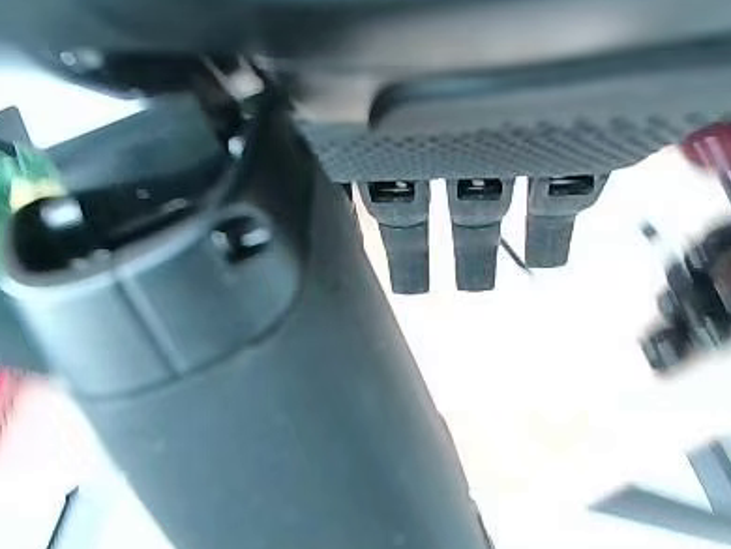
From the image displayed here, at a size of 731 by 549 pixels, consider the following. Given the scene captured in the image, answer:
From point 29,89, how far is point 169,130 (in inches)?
0.46

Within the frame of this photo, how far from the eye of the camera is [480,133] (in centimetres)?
7.8

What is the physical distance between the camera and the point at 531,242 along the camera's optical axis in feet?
0.519

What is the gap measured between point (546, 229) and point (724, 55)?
101 millimetres

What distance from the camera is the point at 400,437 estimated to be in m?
0.061

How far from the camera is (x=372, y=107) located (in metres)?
0.063

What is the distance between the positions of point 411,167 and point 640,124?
0.115 ft

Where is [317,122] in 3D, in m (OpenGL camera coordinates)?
(-0.006, 0.018, -0.070)

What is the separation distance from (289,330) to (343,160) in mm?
41

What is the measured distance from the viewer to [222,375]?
5.2 centimetres

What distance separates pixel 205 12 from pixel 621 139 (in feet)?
0.167

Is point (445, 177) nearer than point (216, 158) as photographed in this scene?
No

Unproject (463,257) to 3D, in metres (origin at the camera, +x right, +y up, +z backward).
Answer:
(0.029, 0.005, -0.166)

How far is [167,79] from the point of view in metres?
0.053

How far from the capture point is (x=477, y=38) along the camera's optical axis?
0.165 ft

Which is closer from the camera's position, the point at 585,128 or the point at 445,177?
the point at 585,128

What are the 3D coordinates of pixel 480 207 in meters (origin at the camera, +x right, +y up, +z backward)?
(0.029, 0.017, -0.142)

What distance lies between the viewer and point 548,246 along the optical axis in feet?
0.513

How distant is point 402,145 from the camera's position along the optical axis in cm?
8.1
